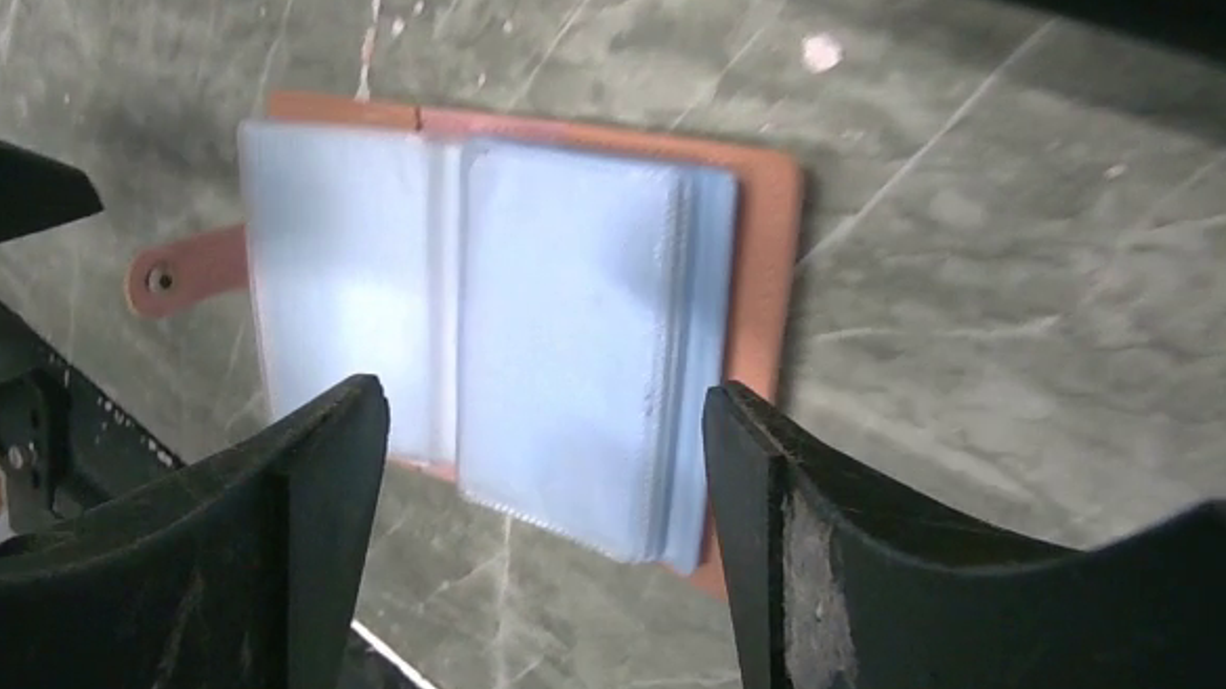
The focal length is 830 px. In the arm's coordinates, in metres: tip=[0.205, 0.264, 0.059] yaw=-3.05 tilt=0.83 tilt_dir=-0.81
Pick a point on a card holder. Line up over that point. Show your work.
Card holder: pixel (530, 295)
Going straight down, the gripper lands at: (661, 333)
Error right in the picture ≈ -0.036 m
Error up in the picture ≈ 0.002 m
Picture right, in the arm's axes = (cos(yaw), sin(yaw)) = (cos(-3.05), sin(-3.05)) = (-0.996, -0.091)
Picture up, in the arm's axes = (-sin(yaw), cos(yaw)) = (0.091, -0.996)
Move = error right · picture right + error up · picture up = -0.036 · (-0.996, -0.091) + 0.002 · (0.091, -0.996) = (0.036, 0.001) m
New position = tip + move = (0.205, 0.264) + (0.036, 0.001) = (0.241, 0.265) m
Length of the move = √(0.036² + 0.001²) = 0.036 m
Lined up before the move (within 0.02 m)? 0.036 ≥ 0.02, so no
